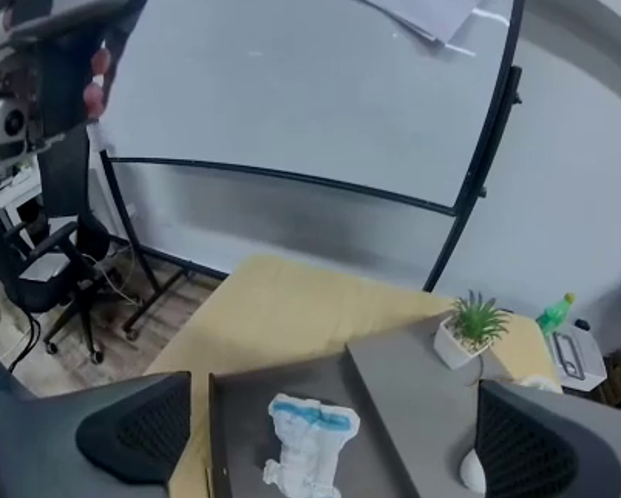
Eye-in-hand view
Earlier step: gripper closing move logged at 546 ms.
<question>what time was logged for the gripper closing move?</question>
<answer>546 ms</answer>
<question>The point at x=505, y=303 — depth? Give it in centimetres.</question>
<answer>82.5</answer>
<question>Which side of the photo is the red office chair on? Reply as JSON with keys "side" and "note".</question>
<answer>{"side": "left", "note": "the office chair is black, not red"}</answer>
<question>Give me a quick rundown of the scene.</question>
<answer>A light wooden table holds a grey tray-like area with a crumpled white and blue item in it, next to a raised grey surface with a small potted plant. A whiteboard on a black wheeled frame stands behind the table, with an office chair off to the left. Dark gripper fingers show at the bottom corners, and part of a hand holding a device is at the top left.</answer>
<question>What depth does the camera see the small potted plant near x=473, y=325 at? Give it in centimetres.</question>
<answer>20.0</answer>
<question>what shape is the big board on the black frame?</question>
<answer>Rectangular</answer>
